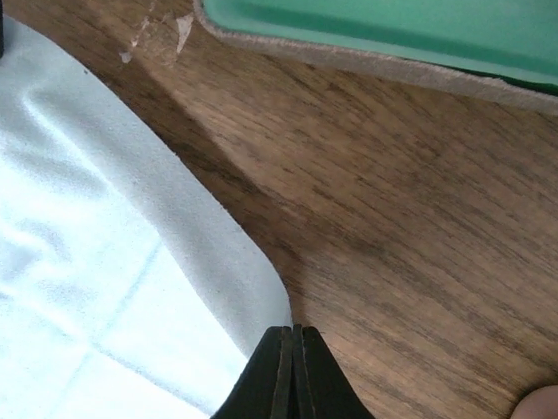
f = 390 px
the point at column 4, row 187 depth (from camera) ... 0.118 metres
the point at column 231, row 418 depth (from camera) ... 0.056 metres
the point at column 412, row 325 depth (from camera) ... 0.128 metres
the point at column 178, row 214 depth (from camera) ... 0.117 metres
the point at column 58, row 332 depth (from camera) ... 0.132 metres
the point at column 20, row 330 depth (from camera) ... 0.132 metres
